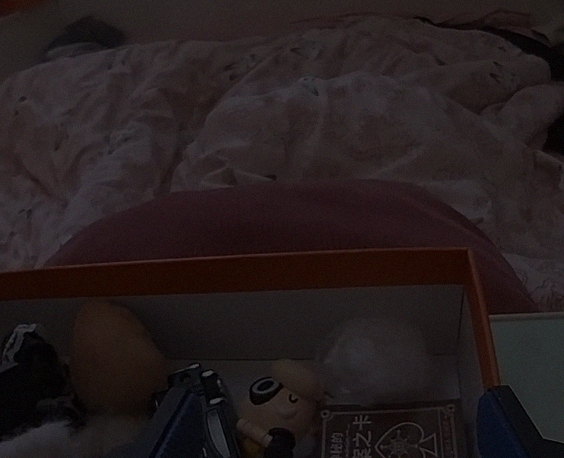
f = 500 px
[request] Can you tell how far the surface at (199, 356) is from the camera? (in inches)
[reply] Maybe 9.0 inches.
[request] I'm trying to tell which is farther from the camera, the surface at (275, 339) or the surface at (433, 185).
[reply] The farther one is the surface at (433, 185).
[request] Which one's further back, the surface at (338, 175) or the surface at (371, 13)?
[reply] The farther one is the surface at (371, 13).
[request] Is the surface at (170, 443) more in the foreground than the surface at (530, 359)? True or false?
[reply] True.
